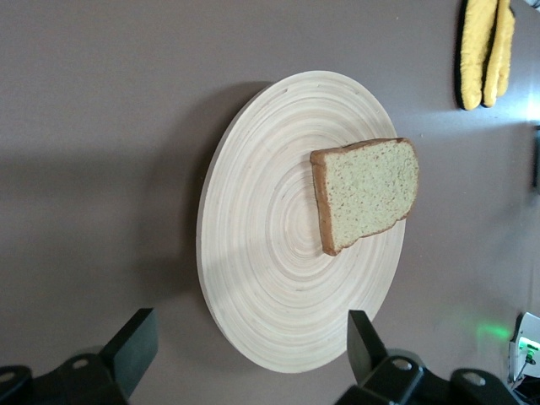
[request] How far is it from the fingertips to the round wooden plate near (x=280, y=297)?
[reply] 16.9 cm
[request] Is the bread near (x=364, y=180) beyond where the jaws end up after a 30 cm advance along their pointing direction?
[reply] no
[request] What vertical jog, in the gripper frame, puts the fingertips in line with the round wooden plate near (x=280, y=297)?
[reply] down by 4.4 cm
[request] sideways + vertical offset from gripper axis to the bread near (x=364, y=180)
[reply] right by 11.3 cm, then up by 7.2 cm
